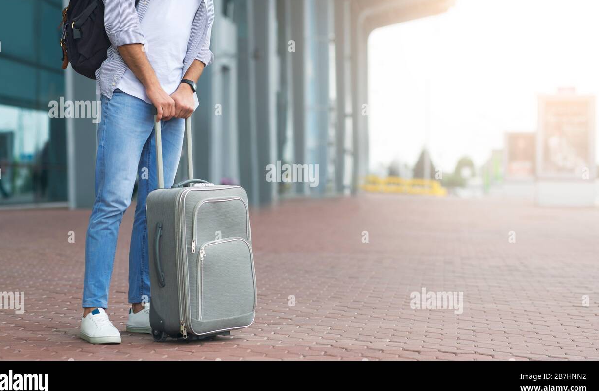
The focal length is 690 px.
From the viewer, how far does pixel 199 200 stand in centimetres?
305

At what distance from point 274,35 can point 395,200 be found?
1094 cm

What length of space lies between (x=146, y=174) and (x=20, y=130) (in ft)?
56.2

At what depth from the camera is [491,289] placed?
5616mm

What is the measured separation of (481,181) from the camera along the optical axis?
51.8 m

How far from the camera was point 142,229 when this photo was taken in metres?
3.49

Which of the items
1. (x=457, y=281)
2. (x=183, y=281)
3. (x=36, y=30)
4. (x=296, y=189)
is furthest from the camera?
(x=296, y=189)

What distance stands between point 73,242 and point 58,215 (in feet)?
22.0

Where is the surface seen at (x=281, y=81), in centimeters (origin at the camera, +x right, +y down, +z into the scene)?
(-78, -502, 3029)

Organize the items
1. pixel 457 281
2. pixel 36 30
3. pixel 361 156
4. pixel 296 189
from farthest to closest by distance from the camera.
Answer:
pixel 361 156
pixel 296 189
pixel 36 30
pixel 457 281

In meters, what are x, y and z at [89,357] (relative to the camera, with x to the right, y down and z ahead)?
(-0.87, 0.67, 2.85)

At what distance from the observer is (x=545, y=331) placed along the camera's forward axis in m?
3.91

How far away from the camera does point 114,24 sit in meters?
3.17

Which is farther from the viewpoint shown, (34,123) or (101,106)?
(34,123)

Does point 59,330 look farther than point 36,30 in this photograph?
No

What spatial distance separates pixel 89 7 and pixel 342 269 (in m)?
4.12

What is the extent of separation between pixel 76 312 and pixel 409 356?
2.12 m

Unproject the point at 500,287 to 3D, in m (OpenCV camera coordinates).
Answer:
(1.68, 0.77, 5.78)

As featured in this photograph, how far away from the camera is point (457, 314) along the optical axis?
444 centimetres

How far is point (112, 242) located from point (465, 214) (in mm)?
16521

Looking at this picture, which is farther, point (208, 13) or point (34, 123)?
point (34, 123)

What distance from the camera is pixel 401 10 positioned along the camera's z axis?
151 feet

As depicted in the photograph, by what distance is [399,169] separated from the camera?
2033 inches
